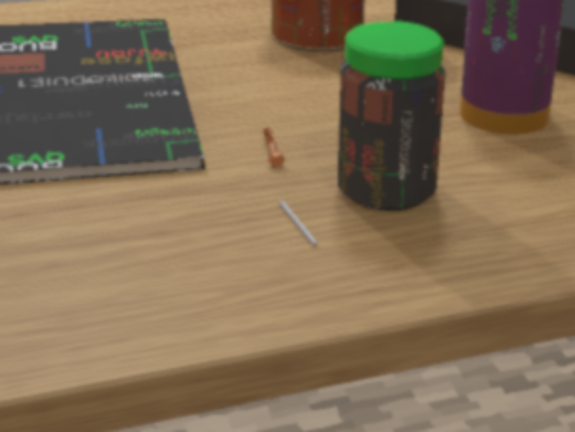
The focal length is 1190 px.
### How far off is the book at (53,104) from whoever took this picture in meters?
Looking through the camera, the book at (53,104) is about 0.807 metres away.

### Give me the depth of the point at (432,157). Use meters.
The z-distance from the camera to the point at (432,157) is 0.691 metres.

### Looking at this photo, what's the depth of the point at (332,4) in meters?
Relative to the camera, the point at (332,4) sits at a depth of 0.900 metres.

